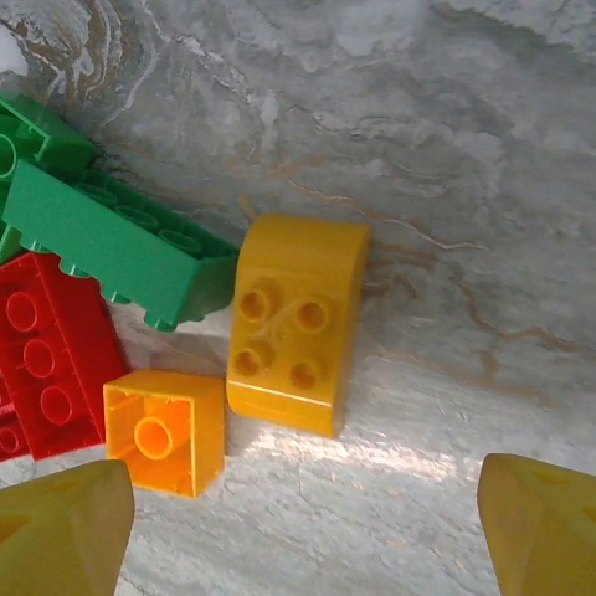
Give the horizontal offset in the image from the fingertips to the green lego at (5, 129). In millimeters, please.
97 mm to the left or so.
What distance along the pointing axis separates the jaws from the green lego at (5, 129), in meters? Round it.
About 0.10 m, forward only.
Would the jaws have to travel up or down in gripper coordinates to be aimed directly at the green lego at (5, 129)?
It's up in the gripper's frame.
